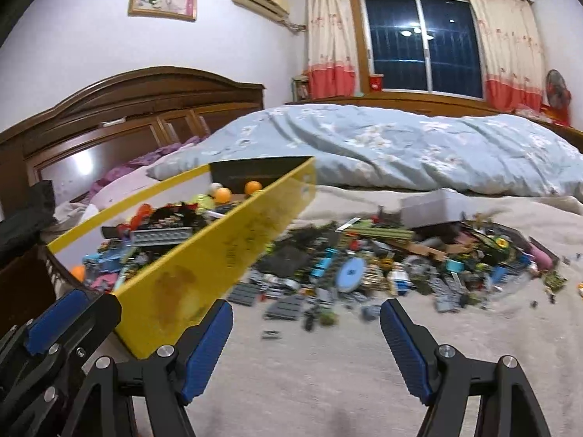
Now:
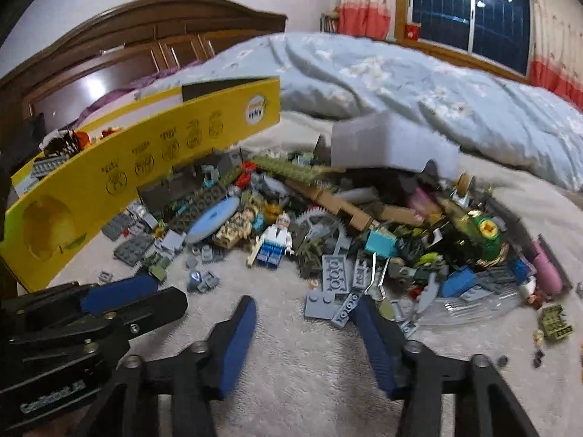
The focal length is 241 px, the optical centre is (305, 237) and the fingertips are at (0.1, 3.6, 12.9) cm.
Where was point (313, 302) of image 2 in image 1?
[441, 303]
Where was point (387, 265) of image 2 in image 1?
[462, 276]
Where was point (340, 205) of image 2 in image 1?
[428, 250]
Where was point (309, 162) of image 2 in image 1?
[386, 226]
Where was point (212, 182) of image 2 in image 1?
[333, 249]
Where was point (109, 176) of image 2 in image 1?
[229, 250]
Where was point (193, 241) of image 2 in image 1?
[346, 291]
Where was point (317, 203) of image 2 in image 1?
[411, 252]
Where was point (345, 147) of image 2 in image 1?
[415, 215]
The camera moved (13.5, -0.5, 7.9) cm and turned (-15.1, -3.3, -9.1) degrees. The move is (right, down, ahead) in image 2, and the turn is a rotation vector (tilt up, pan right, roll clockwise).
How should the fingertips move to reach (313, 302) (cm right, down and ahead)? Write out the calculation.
In image 1: (441, 303)
Lens distortion: too large to triangulate
Depth by eye ~ 13.4 cm
Right of the camera = (x - centre x) * depth / focal length = (313 - 305) * 13.4 / 241 = 0.4 cm
Down from the camera = (y - centre y) * depth / focal length = (302 - 237) * 13.4 / 241 = 3.6 cm
From the fingertips = (right, down, depth) - fingertips = (0.4, 3.6, 13.4) - (0.1, 3.6, 12.9) = (0.3, 0.0, 0.5) cm
Between the fingers? yes
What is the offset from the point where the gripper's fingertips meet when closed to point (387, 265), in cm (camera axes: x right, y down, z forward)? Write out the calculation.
In image 1: (462, 276)
Lens distortion: too large to triangulate
Depth by eye ~ 14.9 cm
Right of the camera ~ 5.3 cm
Down from the camera ~ 1.8 cm
From the fingertips = (right, down, depth) - fingertips = (5.3, 1.8, 14.9) - (0.1, 3.6, 12.9) = (5.2, -1.8, 2.0) cm
Between the fingers? no
